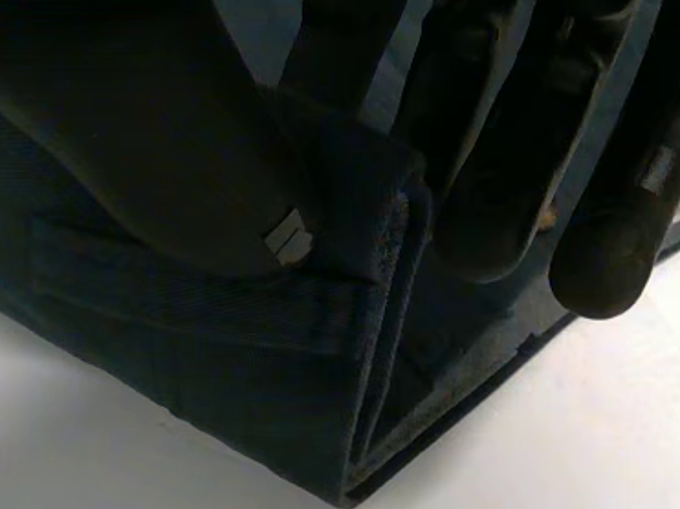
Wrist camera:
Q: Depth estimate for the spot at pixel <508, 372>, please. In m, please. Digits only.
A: 0.199
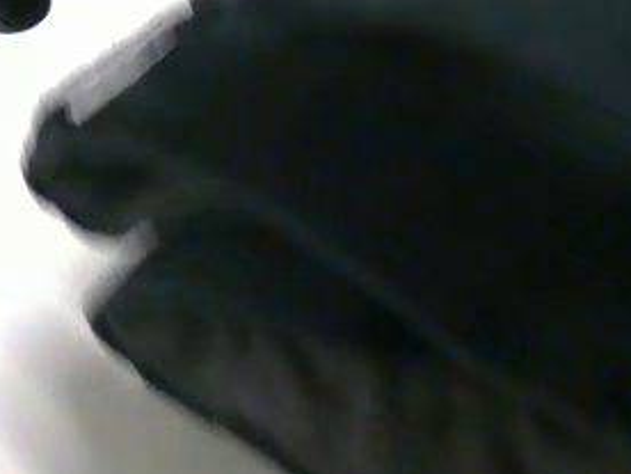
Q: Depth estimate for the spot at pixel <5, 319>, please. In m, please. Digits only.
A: 0.236
